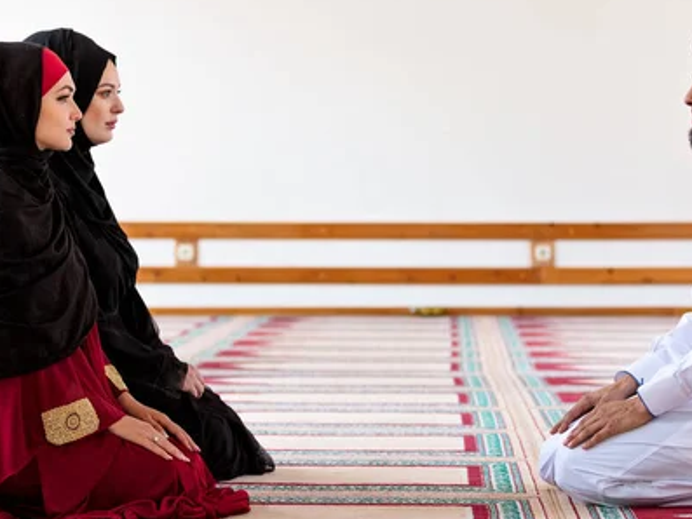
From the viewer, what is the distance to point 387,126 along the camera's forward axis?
8089 millimetres

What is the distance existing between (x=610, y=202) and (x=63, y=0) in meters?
3.54

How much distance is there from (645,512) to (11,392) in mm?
1312

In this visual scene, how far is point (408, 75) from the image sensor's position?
318 inches

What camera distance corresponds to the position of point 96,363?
276 centimetres

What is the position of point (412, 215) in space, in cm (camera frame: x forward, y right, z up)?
(814, 40, 27)

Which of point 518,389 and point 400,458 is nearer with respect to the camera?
point 400,458

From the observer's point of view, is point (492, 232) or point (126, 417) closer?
point (126, 417)

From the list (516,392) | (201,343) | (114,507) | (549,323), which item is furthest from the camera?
(549,323)

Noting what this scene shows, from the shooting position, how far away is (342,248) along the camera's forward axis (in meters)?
8.20

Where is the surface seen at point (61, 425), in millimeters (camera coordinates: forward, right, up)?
(2559, -544, -319)

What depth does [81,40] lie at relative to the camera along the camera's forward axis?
303 centimetres

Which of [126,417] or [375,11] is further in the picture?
[375,11]

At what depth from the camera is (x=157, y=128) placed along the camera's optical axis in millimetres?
8142

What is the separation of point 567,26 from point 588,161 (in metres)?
0.82

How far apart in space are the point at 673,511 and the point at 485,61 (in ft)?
18.2

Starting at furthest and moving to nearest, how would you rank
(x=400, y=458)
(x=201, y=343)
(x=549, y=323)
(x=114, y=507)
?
(x=549, y=323), (x=201, y=343), (x=400, y=458), (x=114, y=507)

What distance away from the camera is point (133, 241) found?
818cm

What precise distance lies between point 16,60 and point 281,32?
5.66 meters

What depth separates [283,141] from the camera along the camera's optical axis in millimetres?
8131

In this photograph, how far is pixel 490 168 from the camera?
26.6 feet

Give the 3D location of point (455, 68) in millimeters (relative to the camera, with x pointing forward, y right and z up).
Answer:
(8073, 663, 1153)

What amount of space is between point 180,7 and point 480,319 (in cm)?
262
